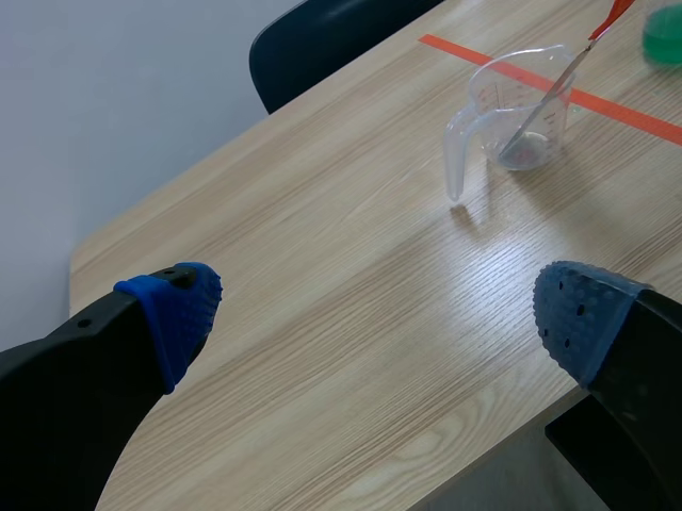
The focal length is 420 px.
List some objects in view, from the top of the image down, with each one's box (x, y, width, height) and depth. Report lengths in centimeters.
- black chair: [249, 0, 194, 113], 73.5 cm
- orange tape strip: [419, 34, 263, 112], 38.5 cm
- clear plastic measuring cup: [444, 45, 130, 156], 41.9 cm

